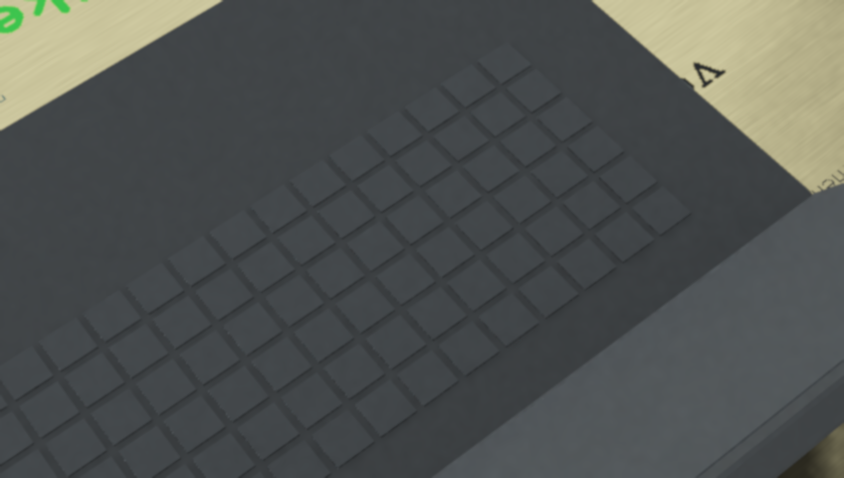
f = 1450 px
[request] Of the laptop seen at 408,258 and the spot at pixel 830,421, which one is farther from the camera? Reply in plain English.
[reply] I'd go with the laptop seen at 408,258.
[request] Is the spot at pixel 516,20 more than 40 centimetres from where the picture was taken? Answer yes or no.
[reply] yes
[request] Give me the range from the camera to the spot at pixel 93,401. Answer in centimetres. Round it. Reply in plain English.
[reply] It's 52 centimetres away.
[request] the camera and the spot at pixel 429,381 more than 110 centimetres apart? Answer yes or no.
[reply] no
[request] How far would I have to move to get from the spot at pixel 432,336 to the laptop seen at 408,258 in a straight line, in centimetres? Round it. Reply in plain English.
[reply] roughly 3 centimetres
